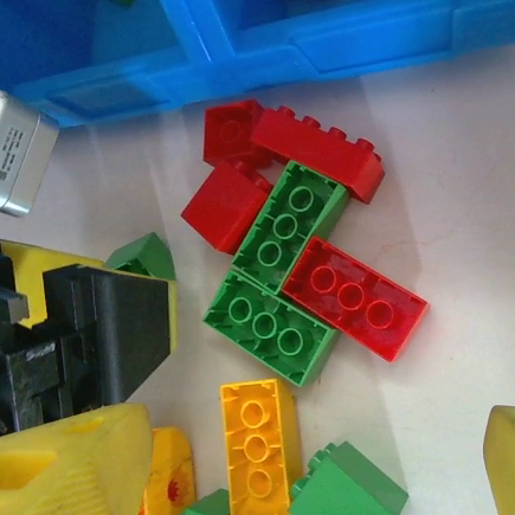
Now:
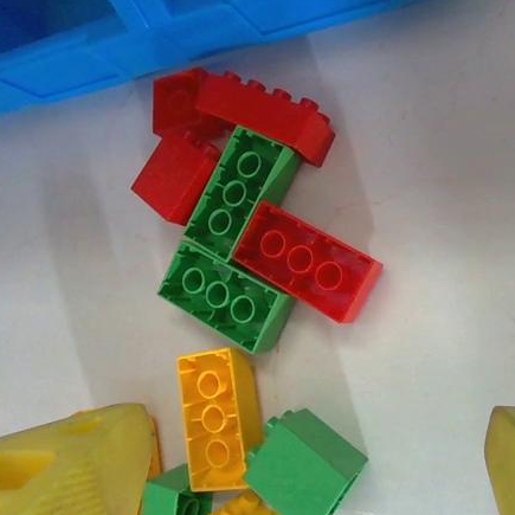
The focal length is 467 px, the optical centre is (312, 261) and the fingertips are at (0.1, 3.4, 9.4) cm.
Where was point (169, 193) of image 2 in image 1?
[219, 222]
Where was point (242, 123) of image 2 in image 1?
[296, 158]
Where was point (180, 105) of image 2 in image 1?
[231, 135]
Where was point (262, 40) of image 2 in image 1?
[318, 78]
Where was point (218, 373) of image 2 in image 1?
[262, 403]
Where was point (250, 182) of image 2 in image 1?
[301, 217]
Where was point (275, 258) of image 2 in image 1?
[325, 293]
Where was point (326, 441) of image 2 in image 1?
[369, 476]
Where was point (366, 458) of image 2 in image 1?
[406, 494]
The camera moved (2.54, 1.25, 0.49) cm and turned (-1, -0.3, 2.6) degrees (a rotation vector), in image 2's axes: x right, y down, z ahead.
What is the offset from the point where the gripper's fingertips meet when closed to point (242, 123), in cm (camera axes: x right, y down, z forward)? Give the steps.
Same point in image 1: (296, 158)
Lens distortion: small
With the camera's turn undone = (296, 158) rotated by (1, 0.3, -2.6) degrees = (294, 150)
Disparity in x = 294 - 242 = 52 px
Pixels from centre = 294 - 312 = -18 px
Depth = (focal length × move right - pixels from centre × move ahead) / disparity = (467 × 2.54 - (-18) × 0.49) / 52 = (1186.18 - (-8.82)) / 52 = 1195 / 52 = 23.0 cm
Right of the camera = (x - centre x) × depth / focal length = (242 - 312) × 23.0 / 467 = -3.4 cm
Down from the camera = (y - centre y) × depth / focal length = (123 - 261) × 23.0 / 467 = -6.8 cm
Offset = (right, down, depth) - fingertips = (-3.4, -6.8, 23.0) - (0.1, 3.4, 9.4) = (-3.5, -10.2, 13.6) cm
Between the fingers? no
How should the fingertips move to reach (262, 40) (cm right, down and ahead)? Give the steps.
Same point in image 1: (318, 78)
Lens distortion: small
With the camera's turn undone = (318, 78) rotated by (1, 0.3, -2.6) degrees = (312, 68)
Disparity in x = 312 - 262 = 50 px
Pixels from centre = 312 - 312 = 0 px
Depth = (focal length × move right - pixels from centre × move ahead) / disparity = (467 × 2.54 - 0 × 0.49) / 50 = (1186.18 - 0) / 50 = 1186.18 / 50 = 23.7 cm
Right of the camera = (x - centre x) × depth / focal length = (262 - 312) × 23.7 / 467 = -2.5 cm
Down from the camera = (y - centre y) × depth / focal length = (40 - 261) × 23.7 / 467 = -11.2 cm
Offset = (right, down, depth) - fingertips = (-2.5, -11.2, 23.7) - (0.1, 3.4, 9.4) = (-2.6, -14.6, 14.3) cm
Between the fingers? no
